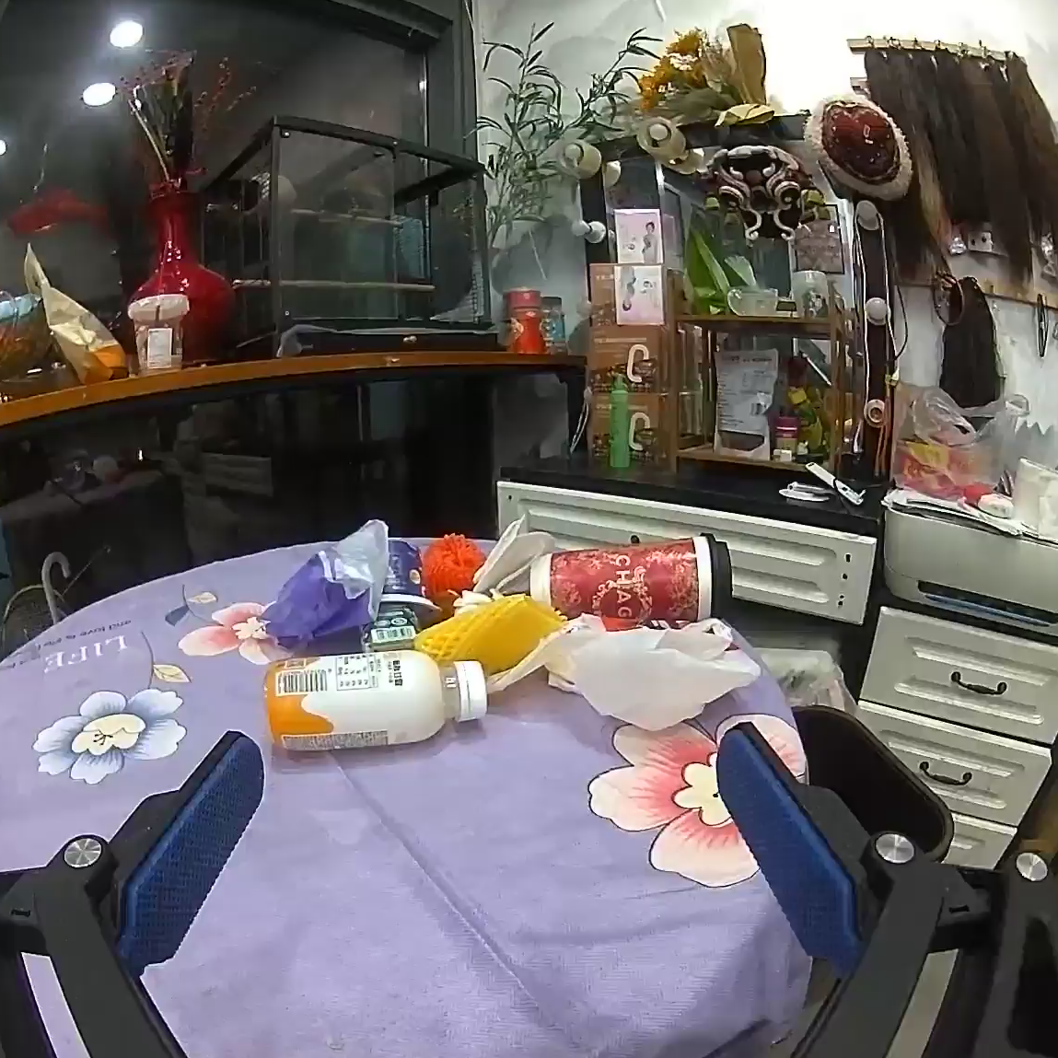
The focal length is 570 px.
In a selfie-style mirrored version of this photo, is the purple wrapper on the left side?
Answer: no
If the camera had to face the purple wrapper squarely, which way would it rotate, right or left?
Answer: left
